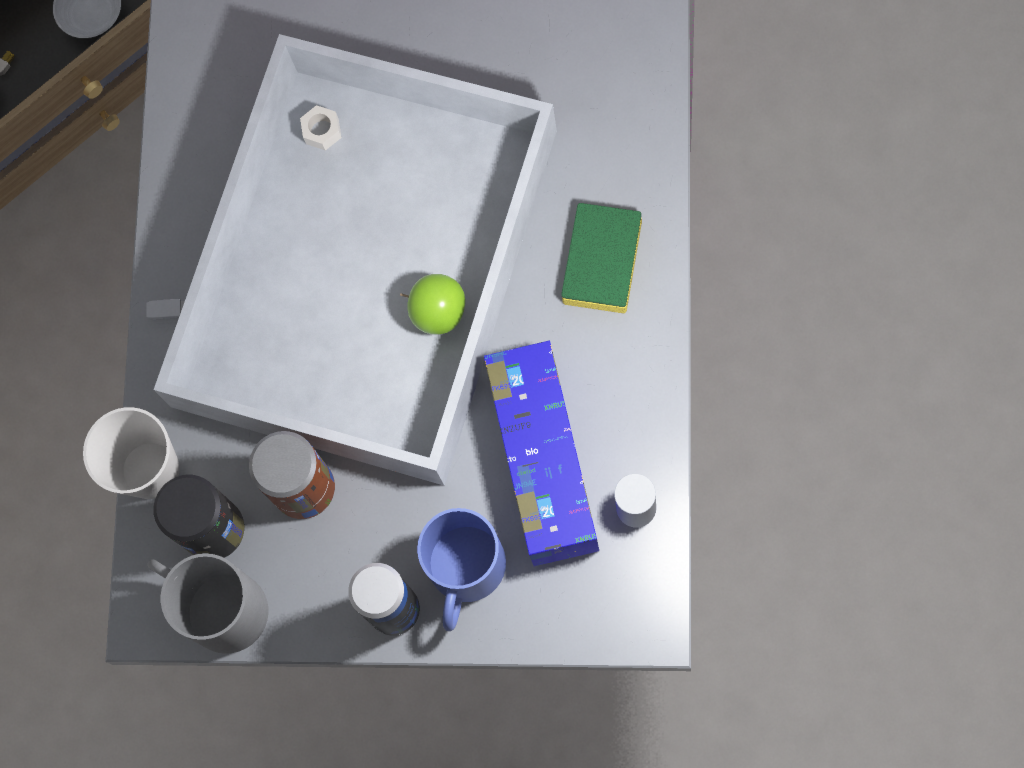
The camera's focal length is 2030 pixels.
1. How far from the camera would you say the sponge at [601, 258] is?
209 centimeters.
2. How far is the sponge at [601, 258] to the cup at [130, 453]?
53 centimeters.
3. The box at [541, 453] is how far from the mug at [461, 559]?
14 centimeters.
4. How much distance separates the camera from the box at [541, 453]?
200 centimeters.
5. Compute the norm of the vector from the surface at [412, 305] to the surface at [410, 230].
11 centimeters.
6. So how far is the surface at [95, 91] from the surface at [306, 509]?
101 centimeters.
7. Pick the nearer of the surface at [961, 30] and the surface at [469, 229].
The surface at [469, 229].
